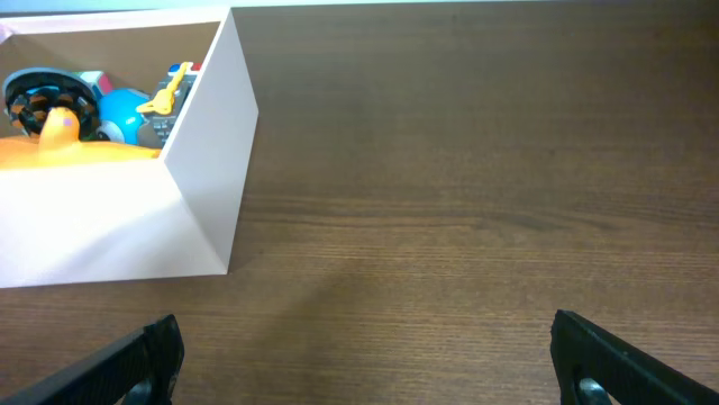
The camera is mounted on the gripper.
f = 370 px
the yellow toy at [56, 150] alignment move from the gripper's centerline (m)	left: 0.197, then up: 0.004
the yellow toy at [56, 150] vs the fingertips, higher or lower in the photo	higher
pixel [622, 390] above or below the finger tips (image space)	below
